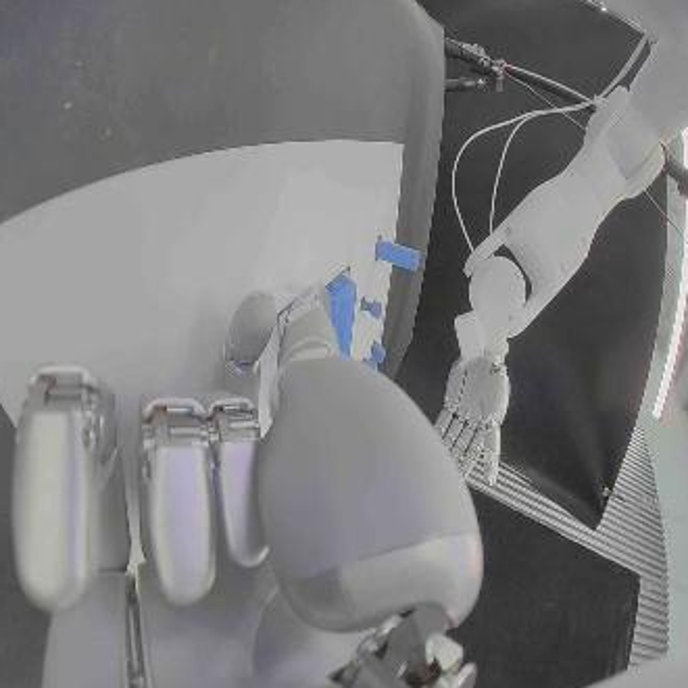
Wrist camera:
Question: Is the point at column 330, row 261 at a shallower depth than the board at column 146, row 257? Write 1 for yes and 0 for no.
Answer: 0

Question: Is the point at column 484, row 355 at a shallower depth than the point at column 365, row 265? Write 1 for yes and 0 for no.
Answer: 0

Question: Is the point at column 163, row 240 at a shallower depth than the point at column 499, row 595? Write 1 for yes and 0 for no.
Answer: 1

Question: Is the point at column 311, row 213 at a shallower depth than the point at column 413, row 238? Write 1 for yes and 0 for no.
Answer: 1

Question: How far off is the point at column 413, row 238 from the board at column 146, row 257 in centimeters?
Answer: roughly 51.8 centimeters

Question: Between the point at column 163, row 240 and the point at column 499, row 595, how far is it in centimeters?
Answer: roughly 109.0 centimeters

